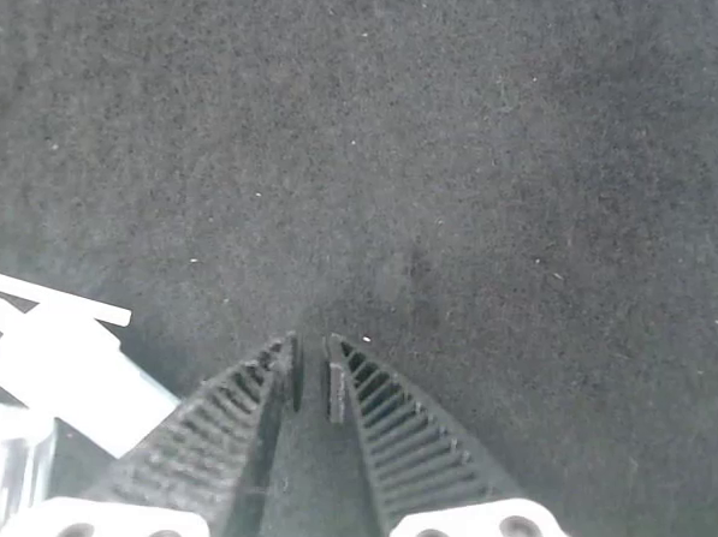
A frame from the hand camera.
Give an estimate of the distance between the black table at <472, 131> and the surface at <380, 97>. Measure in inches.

1.2 inches or so.

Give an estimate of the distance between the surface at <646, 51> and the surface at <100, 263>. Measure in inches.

6.9 inches or so.

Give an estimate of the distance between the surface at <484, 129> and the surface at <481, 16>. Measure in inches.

1.4 inches or so.

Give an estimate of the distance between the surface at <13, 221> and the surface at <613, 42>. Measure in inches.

7.3 inches or so.

